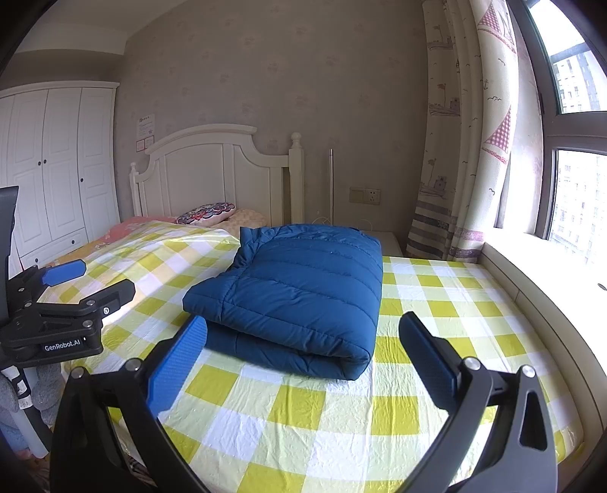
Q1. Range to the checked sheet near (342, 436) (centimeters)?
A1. 19.9cm.

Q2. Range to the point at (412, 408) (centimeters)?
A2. 22.0cm.

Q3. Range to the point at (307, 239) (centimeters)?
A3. 48.2cm.

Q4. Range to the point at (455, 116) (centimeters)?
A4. 66.9cm.

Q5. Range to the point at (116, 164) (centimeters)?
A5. 162.4cm.

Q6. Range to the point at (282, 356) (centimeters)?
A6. 29.5cm.

